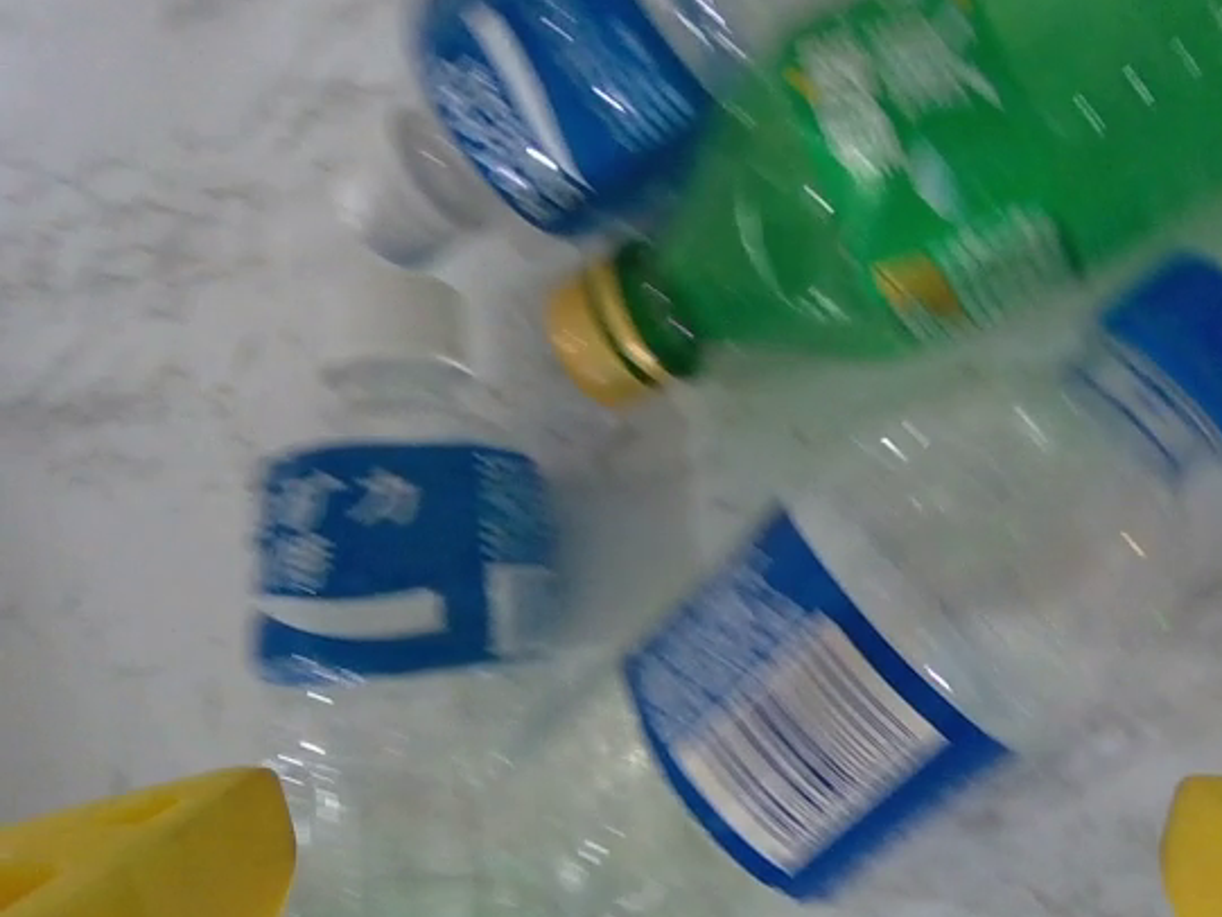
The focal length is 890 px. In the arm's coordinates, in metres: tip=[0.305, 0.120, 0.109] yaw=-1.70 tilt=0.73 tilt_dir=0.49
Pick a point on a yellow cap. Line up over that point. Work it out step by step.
Yellow cap: at (599, 346)
Going straight down, the gripper lands at: (867, 758)
Error right in the picture ≈ -0.054 m
Error up in the picture ≈ 0.072 m
Picture right, in the arm's axes = (cos(yaw), sin(yaw)) = (cos(-1.70), sin(-1.70)) = (-0.129, -0.992)
Picture up, in the arm's axes = (-sin(yaw), cos(yaw)) = (0.992, -0.129)
Move = error right × picture right + error up × picture up = -0.054 × (-0.129, -0.992) + 0.072 × (0.992, -0.129) = (0.078, 0.044) m
Goal = tip + move = (0.305, 0.120) + (0.078, 0.044) = (0.383, 0.164) m
Length of the move = √(0.078² + 0.044²) = 0.090 m
Lined up before moving (within 0.02 m)? 0.090 ≥ 0.02, so no
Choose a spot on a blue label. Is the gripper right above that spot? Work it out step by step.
Blue label: at (796, 730)
Going straight down, the gripper lands at: (867, 758)
Error right in the picture ≈ -0.011 m
Error up in the picture ≈ 0.004 m
Picture right, in the arm's axes = (cos(yaw), sin(yaw)) = (cos(-1.70), sin(-1.70)) = (-0.129, -0.992)
Picture up, in the arm's axes = (-sin(yaw), cos(yaw)) = (0.992, -0.129)
Move = error right × picture right + error up × picture up = -0.011 × (-0.129, -0.992) + 0.004 × (0.992, -0.129) = (0.005, 0.010) m
Goal = tip + move = (0.305, 0.120) + (0.005, 0.010) = (0.310, 0.130) m
Length of the move = √(0.005² + 0.010²) = 0.011 m
Lined up (within 0.02 m)? 0.011 < 0.02, so yes
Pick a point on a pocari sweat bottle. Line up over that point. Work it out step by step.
Pocari sweat bottle: at (403, 538)
Going straight down, the gripper lands at: (867, 758)
Error right in the picture ≈ -0.091 m
Error up in the picture ≈ 0.036 m
Picture right, in the arm's axes = (cos(yaw), sin(yaw)) = (cos(-1.70), sin(-1.70)) = (-0.129, -0.992)
Picture up, in the arm's axes = (-sin(yaw), cos(yaw)) = (0.992, -0.129)
Move = error right × picture right + error up × picture up = -0.091 × (-0.129, -0.992) + 0.036 × (0.992, -0.129) = (0.047, 0.086) m
Goal = tip + move = (0.305, 0.120) + (0.047, 0.086) = (0.352, 0.206) m
Length of the move = √(0.047² + 0.086²) = 0.098 m
Lined up before moving (within 0.02 m)? 0.098 ≥ 0.02, so no
